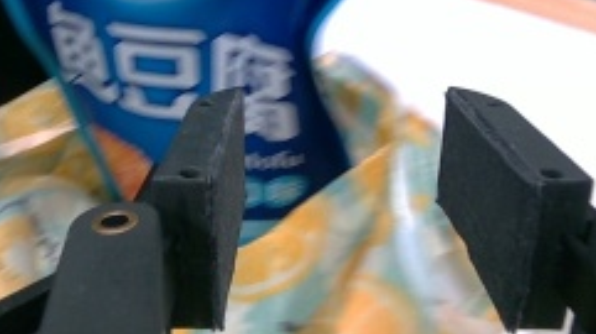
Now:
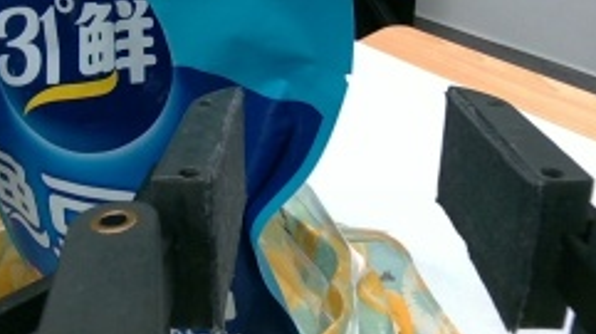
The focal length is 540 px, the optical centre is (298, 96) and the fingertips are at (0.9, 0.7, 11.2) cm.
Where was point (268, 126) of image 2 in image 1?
out of view
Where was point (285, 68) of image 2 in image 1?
out of view
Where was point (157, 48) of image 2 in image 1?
out of view
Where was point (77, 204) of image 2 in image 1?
[145, 48]
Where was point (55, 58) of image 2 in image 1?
out of view
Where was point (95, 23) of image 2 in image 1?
out of view
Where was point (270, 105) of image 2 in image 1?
out of view
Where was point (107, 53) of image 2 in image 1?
out of view
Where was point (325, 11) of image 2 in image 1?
out of view
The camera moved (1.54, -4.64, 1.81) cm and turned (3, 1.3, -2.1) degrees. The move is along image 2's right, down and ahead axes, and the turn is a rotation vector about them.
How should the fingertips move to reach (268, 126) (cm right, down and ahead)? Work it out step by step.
Same point in image 1: out of view, so can't triangulate
Depth ≈ 15.1 cm
Right of the camera = (x - centre x) * depth / focal length = (268 - 298) * 15.1 / 540 = -0.8 cm
Down from the camera = (y - centre y) * depth / focal length = (126 - 96) * 15.1 / 540 = 0.8 cm
Offset = (right, down, depth) - fingertips = (-0.8, 0.8, 15.1) - (0.9, 0.7, 11.2) = (-1.7, 0.1, 3.9) cm
Would closing now pinch that exact spot? no
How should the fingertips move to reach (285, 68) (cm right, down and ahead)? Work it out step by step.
Same point in image 1: out of view, so can't triangulate
Depth ≈ 14.4 cm
Right of the camera = (x - centre x) * depth / focal length = (285 - 298) * 14.4 / 540 = -0.3 cm
Down from the camera = (y - centre y) * depth / focal length = (68 - 96) * 14.4 / 540 = -0.7 cm
Offset = (right, down, depth) - fingertips = (-0.3, -0.7, 14.4) - (0.9, 0.7, 11.2) = (-1.2, -1.4, 3.2) cm
Would closing now pinch that exact spot? no
